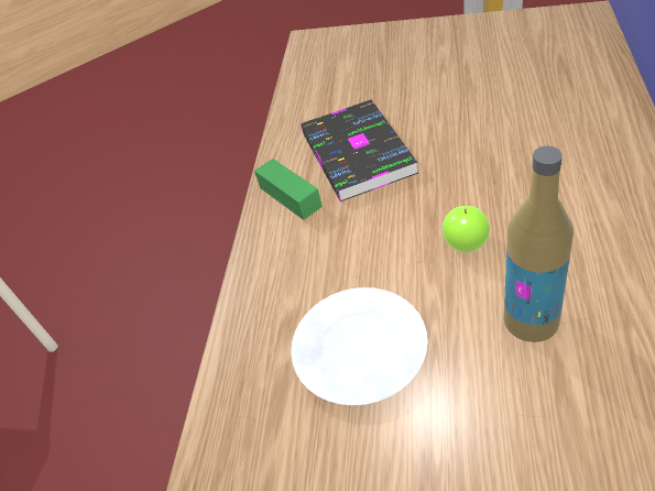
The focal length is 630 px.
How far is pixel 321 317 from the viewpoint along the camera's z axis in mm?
934

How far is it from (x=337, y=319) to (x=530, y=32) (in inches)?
33.39

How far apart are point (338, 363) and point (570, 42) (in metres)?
0.896

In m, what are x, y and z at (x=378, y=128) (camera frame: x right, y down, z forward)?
(0.096, -0.222, 1.188)

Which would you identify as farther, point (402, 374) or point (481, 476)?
point (402, 374)

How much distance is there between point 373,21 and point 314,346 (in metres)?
2.234

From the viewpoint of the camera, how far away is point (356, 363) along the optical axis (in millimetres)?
880

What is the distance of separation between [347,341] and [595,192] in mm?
482

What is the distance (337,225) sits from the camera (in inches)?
42.19

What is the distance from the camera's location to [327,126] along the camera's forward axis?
1.219 meters

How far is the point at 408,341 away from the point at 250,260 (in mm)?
314

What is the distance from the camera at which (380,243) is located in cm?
102.6

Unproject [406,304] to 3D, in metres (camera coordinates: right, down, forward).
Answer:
(0.115, 0.085, 0.917)

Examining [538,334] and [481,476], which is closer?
[481,476]

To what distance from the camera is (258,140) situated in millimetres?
2351

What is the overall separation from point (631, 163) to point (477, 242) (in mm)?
338

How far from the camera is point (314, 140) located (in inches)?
47.08

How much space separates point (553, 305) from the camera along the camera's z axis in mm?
801

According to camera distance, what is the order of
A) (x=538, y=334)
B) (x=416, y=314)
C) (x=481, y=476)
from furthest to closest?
(x=416, y=314) > (x=538, y=334) > (x=481, y=476)

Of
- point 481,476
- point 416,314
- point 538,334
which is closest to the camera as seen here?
point 481,476

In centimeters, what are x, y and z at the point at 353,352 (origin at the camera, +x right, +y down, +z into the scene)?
(3.7, 15.0, 89.2)

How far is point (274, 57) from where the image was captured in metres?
2.734
